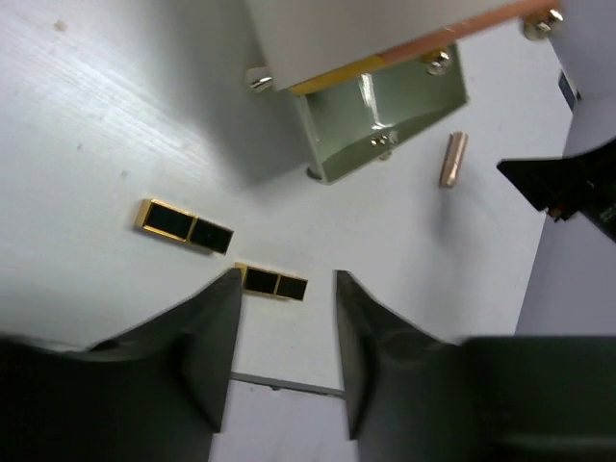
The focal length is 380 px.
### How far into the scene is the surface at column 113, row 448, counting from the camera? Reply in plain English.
Roughly 5.4 centimetres from the viewpoint.

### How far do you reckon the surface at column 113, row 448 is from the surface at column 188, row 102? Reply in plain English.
Roughly 30.0 centimetres.

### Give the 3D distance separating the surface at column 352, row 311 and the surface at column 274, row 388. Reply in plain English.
Around 33.1 centimetres, point to point.

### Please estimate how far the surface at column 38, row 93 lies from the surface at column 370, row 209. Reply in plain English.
The distance is about 33.7 centimetres.

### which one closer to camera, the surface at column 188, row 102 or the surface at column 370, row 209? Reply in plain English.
The surface at column 188, row 102.

